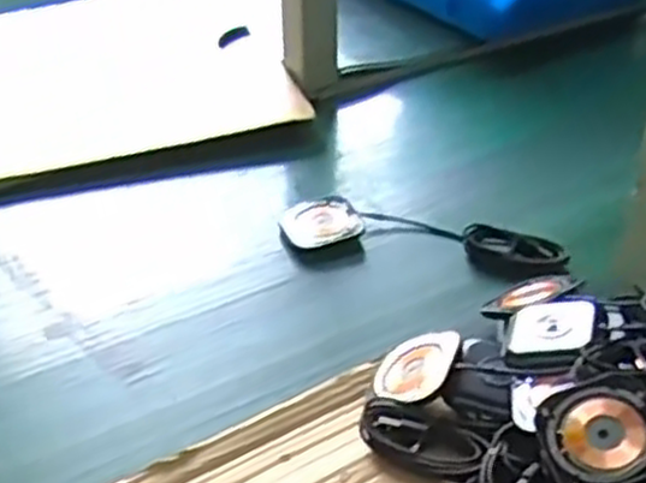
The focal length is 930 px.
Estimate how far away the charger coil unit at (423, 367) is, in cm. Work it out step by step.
Edges: (374, 394), (459, 334)
True span ~ 6.5 cm
Span in pixels = sqrt((459 - 374)**2 + (394 - 334)**2) = 104 px
Distance = focal length * true span / span in pixels = 930 * 6.5 / 104 = 58.1 cm
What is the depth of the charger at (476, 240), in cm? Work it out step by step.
Edges: (280, 219), (568, 255)
True span ~ 22.6 cm
Span in pixels = sqrt((568 - 280)**2 + (255 - 219)**2) = 290 px
Distance = focal length * true span / span in pixels = 930 * 22.6 / 290 = 72.5 cm
